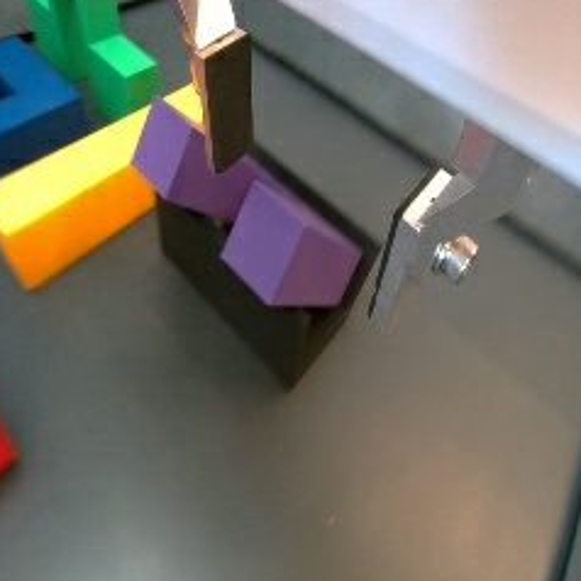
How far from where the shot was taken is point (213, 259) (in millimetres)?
222

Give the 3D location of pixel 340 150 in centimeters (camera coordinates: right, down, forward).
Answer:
(4.7, -9.9, 36.2)

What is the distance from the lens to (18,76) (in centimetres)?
29.7

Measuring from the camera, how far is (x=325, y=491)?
0.199 meters

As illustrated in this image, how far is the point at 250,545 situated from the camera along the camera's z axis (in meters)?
0.180

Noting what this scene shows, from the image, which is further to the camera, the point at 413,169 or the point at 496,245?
the point at 413,169

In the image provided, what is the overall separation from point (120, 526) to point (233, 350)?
93 millimetres

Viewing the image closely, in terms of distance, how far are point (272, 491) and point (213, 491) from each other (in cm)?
3.0

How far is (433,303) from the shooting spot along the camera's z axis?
0.917ft

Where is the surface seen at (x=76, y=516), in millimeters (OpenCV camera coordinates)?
(-101, 81, 175)

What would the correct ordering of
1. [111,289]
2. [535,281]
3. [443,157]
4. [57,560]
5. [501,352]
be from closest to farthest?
[57,560]
[111,289]
[501,352]
[535,281]
[443,157]

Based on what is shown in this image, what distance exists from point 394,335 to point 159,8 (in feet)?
1.380

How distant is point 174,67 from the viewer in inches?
15.69

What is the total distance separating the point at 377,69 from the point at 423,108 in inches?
2.22

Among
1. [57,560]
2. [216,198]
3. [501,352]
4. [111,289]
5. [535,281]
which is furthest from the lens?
[535,281]

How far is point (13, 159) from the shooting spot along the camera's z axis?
274mm

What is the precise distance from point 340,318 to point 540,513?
136 millimetres

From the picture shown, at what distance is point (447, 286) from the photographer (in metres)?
0.291

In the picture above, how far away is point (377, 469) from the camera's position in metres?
0.209

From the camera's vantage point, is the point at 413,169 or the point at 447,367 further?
the point at 413,169

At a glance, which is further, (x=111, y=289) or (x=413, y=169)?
(x=413, y=169)

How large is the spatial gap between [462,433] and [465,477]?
2.1cm

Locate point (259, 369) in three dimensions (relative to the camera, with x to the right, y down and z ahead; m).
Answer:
(-0.019, 0.036, 0.230)
